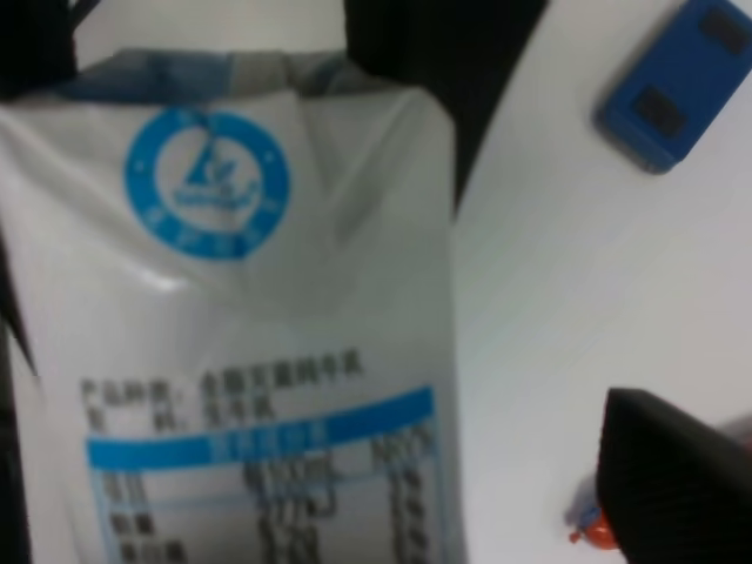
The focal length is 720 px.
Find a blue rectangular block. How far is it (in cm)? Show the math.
Position in the image: (682, 76)
Opposite edges: (644, 49), (718, 112)
Apparent span = sqrt((718 - 644)**2 + (112 - 49)**2) = 97 px
Actual span ~ 4.9 cm
Depth = focal length * actual span / apparent span = 720 * 4.9 / 97 = 36.4 cm
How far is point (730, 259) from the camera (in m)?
0.399
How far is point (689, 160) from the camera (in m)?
0.402
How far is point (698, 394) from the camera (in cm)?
38.4
